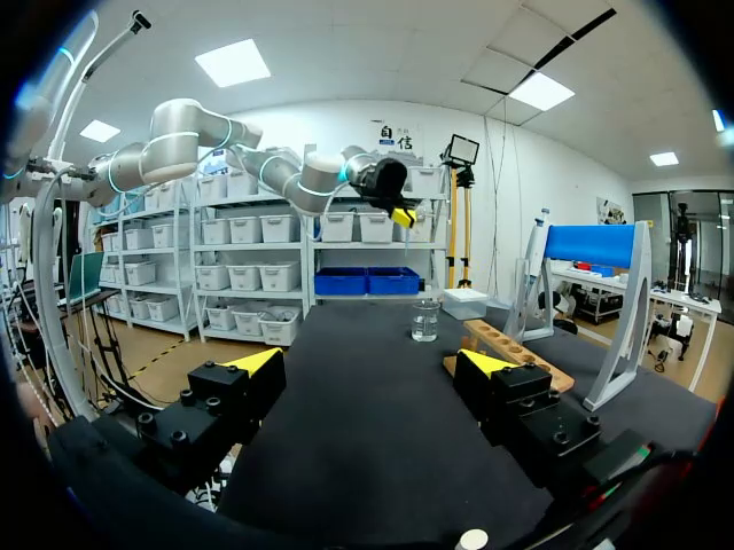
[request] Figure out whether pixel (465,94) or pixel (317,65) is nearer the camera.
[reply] That would be pixel (317,65).
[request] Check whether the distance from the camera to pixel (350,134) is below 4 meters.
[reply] Yes.
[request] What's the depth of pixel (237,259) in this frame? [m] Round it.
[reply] Maybe 2.4 meters.
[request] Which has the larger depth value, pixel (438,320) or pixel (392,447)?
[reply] Pixel (438,320) sits farther back.
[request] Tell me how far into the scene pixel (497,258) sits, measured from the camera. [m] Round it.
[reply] I'd estimate 2.6 meters.
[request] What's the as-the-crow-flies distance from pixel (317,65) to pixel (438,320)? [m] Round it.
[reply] Just about 2.4 meters.
